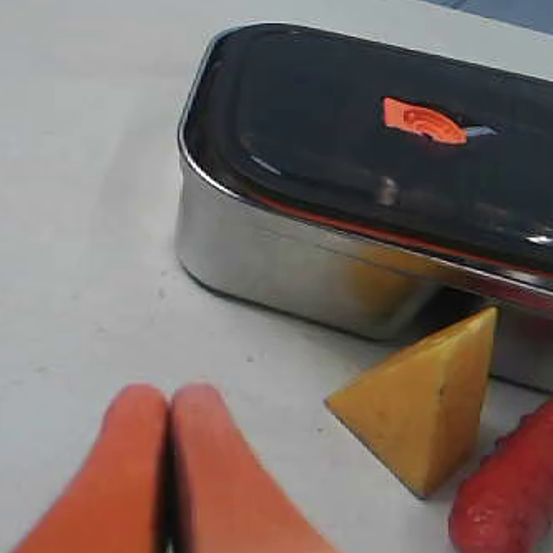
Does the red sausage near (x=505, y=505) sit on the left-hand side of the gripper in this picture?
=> no
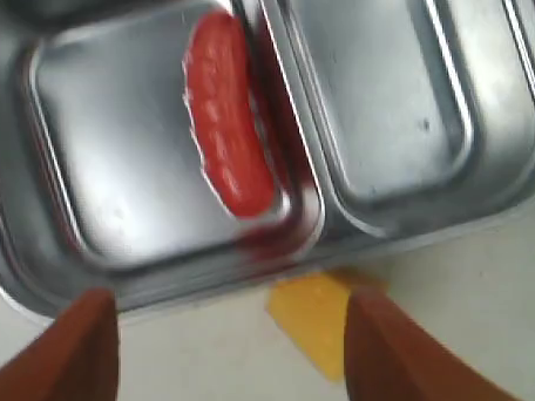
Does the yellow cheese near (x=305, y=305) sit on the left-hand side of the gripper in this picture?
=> no
